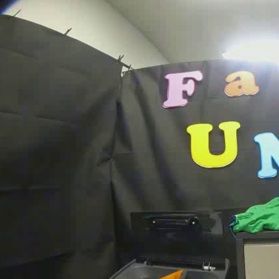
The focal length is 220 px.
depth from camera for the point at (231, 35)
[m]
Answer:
Around 2.233 metres
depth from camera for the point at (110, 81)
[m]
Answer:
Around 1.492 metres
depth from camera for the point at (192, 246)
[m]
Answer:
Around 0.671 metres
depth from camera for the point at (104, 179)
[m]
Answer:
Around 1.283 metres
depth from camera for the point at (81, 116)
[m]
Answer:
Around 1.255 metres
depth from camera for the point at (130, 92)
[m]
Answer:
Around 1.526 metres
